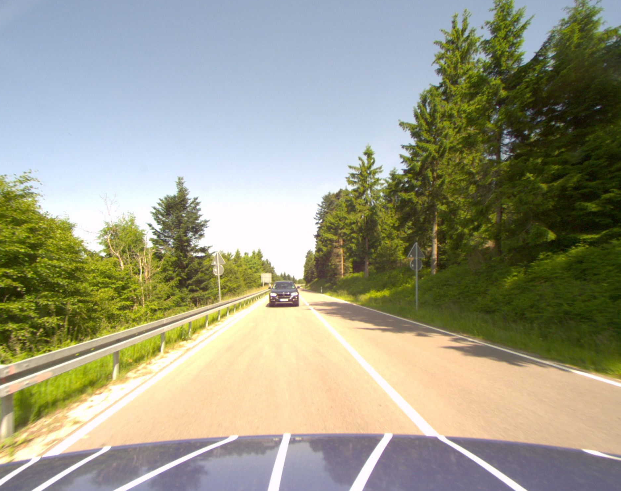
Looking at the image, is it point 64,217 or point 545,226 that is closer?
point 545,226

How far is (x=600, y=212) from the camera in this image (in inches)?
486

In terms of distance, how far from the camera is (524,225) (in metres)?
15.0

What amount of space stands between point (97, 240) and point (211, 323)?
1324 cm

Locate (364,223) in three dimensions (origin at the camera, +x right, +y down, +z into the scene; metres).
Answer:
(6.62, -2.68, 39.72)

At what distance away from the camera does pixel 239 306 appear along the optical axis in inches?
715

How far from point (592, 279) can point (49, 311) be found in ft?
52.4

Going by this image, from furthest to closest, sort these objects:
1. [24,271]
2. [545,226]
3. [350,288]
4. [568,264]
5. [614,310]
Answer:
[350,288], [545,226], [568,264], [614,310], [24,271]

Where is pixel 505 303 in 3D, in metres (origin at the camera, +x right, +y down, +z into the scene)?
(7.47, 2.29, 12.09)

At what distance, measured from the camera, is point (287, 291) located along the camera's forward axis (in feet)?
61.5

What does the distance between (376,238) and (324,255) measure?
45.4 ft

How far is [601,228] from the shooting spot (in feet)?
47.3

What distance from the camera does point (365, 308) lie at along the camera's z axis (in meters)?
19.7

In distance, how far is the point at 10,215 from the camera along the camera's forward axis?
7550 mm

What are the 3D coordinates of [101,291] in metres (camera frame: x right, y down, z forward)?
(-11.34, 2.44, 15.13)

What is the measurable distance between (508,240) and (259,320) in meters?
12.4

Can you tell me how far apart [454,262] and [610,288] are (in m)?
14.9

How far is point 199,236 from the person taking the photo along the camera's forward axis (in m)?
31.6

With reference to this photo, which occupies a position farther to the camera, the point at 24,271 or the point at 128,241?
the point at 128,241

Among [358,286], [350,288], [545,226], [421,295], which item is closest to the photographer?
[545,226]

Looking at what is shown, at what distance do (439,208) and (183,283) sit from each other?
2468cm

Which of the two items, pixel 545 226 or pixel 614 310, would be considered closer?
pixel 614 310

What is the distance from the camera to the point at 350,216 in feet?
134
